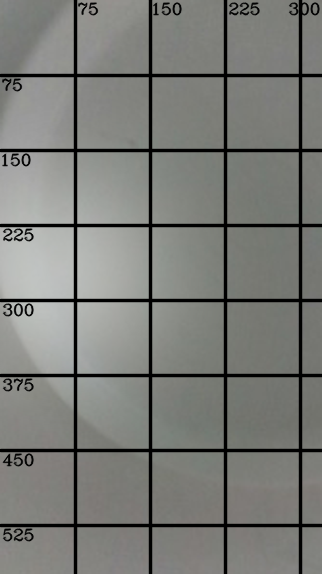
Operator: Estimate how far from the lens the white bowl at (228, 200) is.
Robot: around 0.305 m
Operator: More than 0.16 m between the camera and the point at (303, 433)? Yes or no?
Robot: yes
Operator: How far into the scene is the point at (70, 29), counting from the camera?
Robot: around 0.303 m
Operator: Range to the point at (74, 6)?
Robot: around 0.302 m
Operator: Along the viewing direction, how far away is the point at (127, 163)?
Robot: around 0.308 m
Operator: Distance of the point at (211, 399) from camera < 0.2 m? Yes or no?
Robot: no
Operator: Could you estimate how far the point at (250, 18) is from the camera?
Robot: around 0.304 m
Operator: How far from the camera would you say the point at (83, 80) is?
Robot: around 0.307 m
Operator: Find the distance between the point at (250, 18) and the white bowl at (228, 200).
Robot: around 0.062 m
